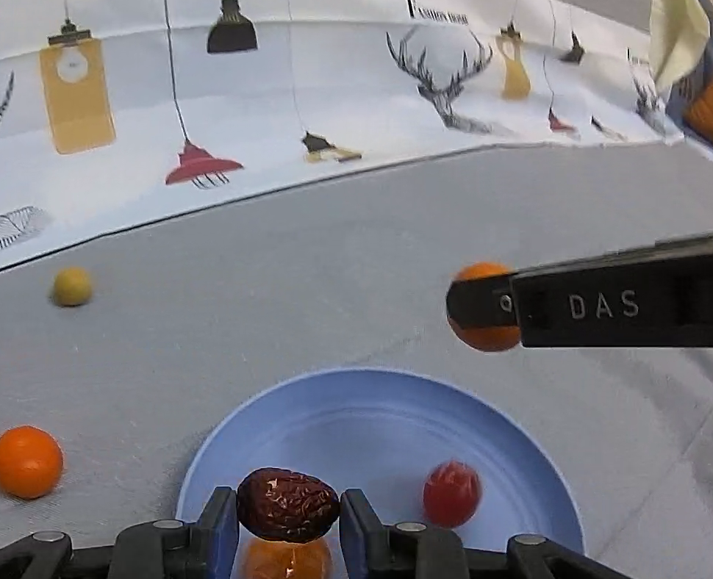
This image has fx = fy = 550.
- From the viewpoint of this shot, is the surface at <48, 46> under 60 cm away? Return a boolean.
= True
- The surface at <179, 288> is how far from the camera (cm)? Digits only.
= 37.2
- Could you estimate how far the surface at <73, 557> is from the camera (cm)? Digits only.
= 8.1
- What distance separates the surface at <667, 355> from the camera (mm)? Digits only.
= 407
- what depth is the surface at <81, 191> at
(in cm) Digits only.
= 44.5
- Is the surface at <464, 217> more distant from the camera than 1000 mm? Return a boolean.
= False
